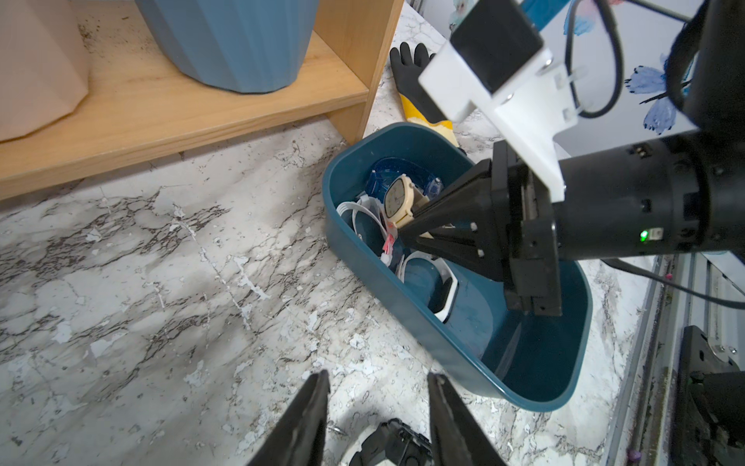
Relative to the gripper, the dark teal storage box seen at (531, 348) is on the right.
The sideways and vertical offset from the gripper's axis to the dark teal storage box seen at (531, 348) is 147 millimeters to the right and 111 millimeters down.
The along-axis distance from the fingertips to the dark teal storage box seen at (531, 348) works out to 113 millimeters.
